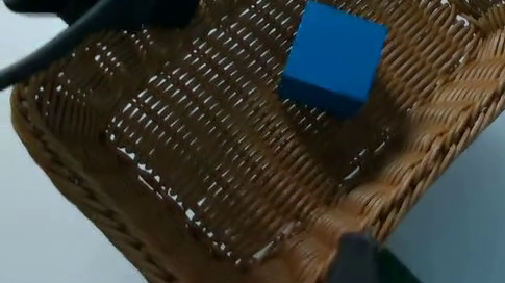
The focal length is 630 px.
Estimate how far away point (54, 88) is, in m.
0.355
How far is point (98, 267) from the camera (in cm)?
46.1
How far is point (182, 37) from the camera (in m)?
0.435
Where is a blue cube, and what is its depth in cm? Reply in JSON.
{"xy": [336, 49], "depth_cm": 34.5}
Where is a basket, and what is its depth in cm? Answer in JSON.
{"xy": [227, 188], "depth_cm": 42.5}
